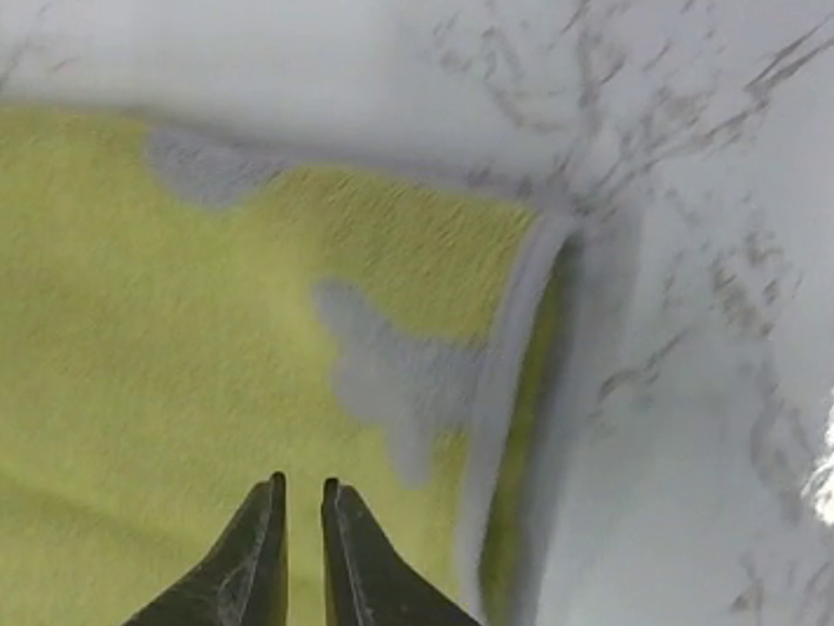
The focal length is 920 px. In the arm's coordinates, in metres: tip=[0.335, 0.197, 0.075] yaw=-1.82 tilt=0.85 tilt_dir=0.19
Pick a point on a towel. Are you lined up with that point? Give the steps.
Towel: at (33, 331)
Going straight down, the gripper lands at: (399, 456)
Offset right in the image ~ -0.101 m
Offset up in the image ~ 0.024 m
Image right, in the arm's axes = (cos(yaw), sin(yaw)) = (cos(-1.82), sin(-1.82)) = (-0.247, -0.969)
Image up, in the arm's axes = (-sin(yaw), cos(yaw)) = (0.969, -0.247)
Move = offset right * image right + offset up * image up = -0.101 * (-0.247, -0.969) + 0.024 * (0.969, -0.247) = (0.048, 0.092) m
Goal = tip + move = (0.335, 0.197) + (0.048, 0.092) = (0.383, 0.289) m
Length of the move = sqrt(0.048**2 + 0.092**2) = 0.104 m
Lined up (within 0.02 m)? 0.104 >= 0.02, so no
